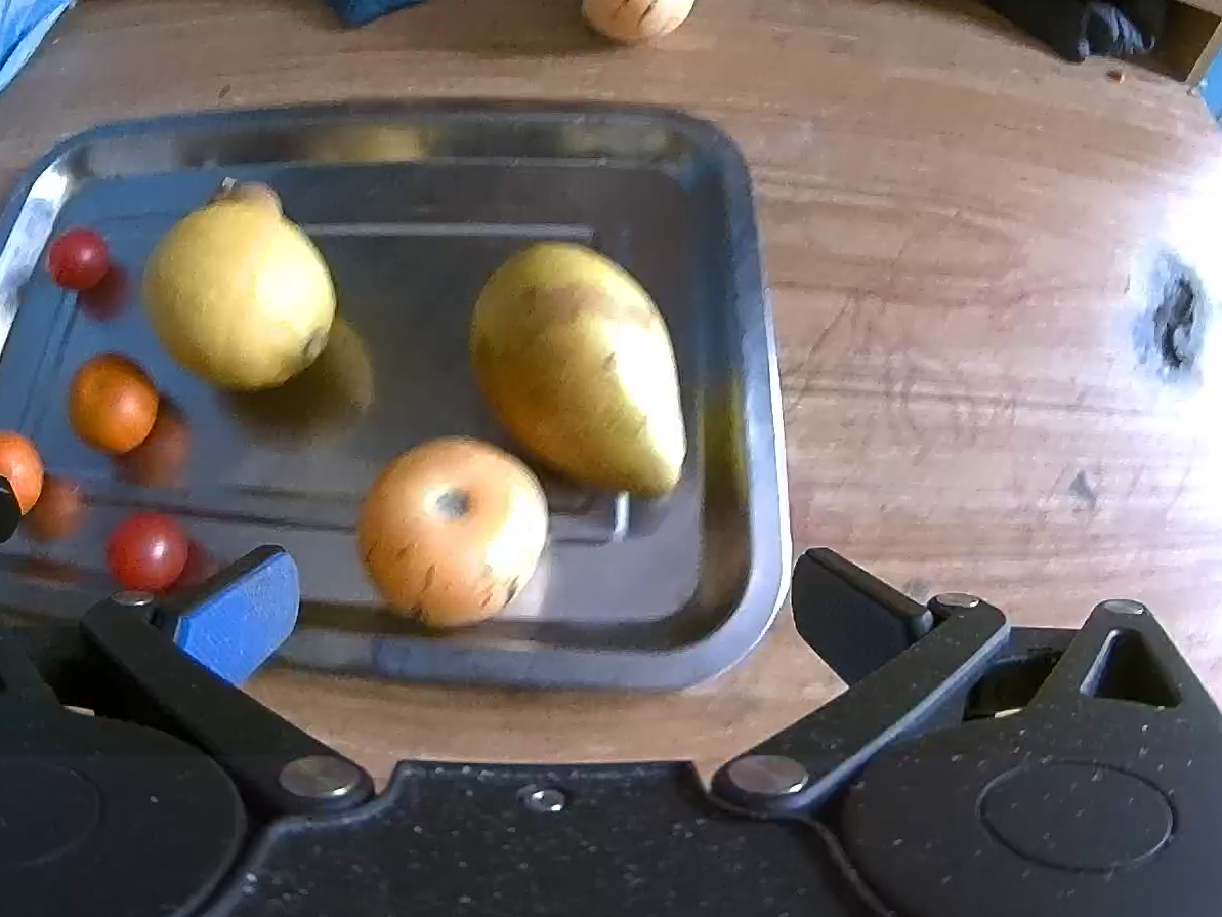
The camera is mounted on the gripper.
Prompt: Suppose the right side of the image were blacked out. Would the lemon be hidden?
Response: No.

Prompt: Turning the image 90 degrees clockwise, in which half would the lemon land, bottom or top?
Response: Top.

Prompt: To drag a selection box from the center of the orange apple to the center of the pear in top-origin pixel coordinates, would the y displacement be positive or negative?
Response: Negative.

